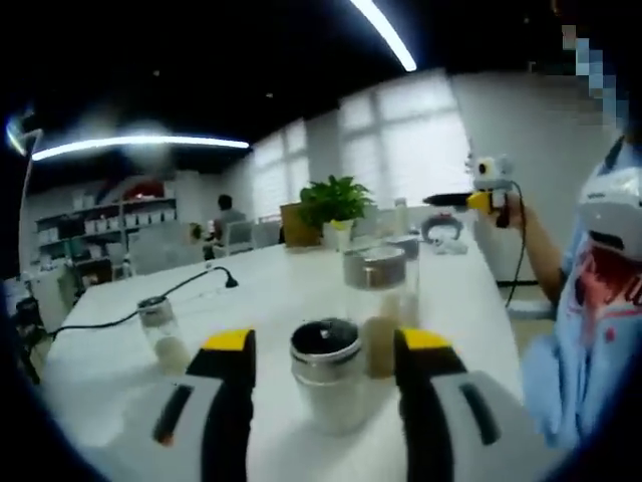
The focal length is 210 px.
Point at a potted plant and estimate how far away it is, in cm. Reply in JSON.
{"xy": [333, 203], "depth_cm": 102.0}
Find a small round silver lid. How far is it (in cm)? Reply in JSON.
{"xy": [371, 268], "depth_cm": 16.4}
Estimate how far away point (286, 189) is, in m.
3.647
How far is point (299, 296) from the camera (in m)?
0.432
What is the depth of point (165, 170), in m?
3.741
